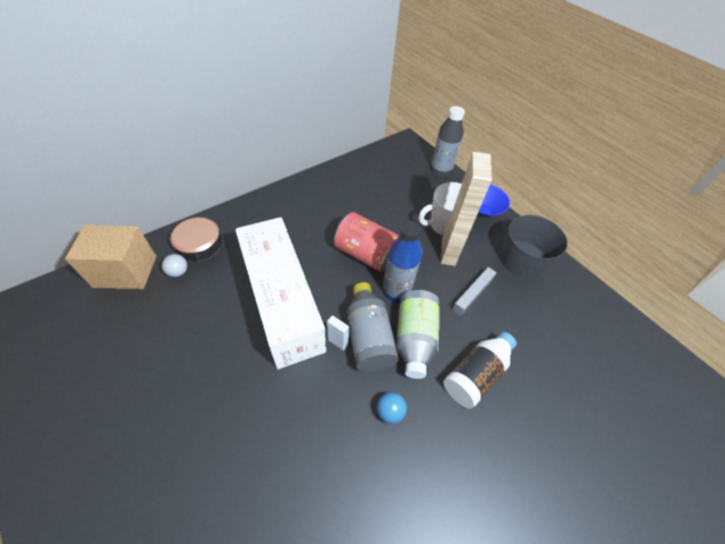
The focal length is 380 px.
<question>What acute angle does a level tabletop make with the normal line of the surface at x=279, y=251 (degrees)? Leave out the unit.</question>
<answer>90</answer>
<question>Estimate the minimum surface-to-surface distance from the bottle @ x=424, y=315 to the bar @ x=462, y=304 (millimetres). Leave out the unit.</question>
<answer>33</answer>
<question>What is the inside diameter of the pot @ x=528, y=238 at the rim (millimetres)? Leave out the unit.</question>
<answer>103</answer>
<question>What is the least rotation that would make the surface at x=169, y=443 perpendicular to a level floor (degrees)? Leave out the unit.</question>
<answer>90</answer>
